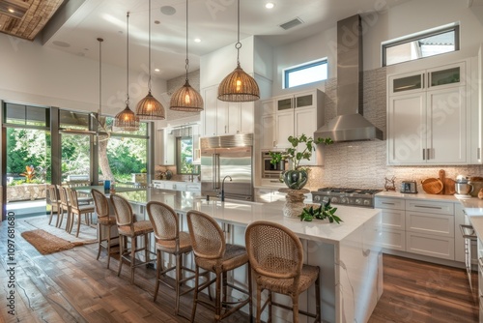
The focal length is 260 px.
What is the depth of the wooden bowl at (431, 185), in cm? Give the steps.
Opposite edges: (421, 186), (443, 186)
Actual size ≈ 33.0 cm
Apparent size = 443 - 421 = 22 px
Depth = focal length × actual size / apparent size = 260 × 33.0 / 22 = 390.0 cm
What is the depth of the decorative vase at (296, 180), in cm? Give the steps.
Opposite edges: (282, 178), (308, 178)
Actual size ≈ 22.6 cm
Apparent size = 308 - 282 = 26 px
Depth = focal length × actual size / apparent size = 260 × 22.6 / 26 = 226.0 cm
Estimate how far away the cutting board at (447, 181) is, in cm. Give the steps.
Opposite edges: (443, 169), (448, 195)
Actual size ≈ 38.5 cm
Apparent size = √((448 - 443)² + (195 - 169)²) = 26 px
Depth = focal length × actual size / apparent size = 260 × 38.5 / 26 = 385.0 cm
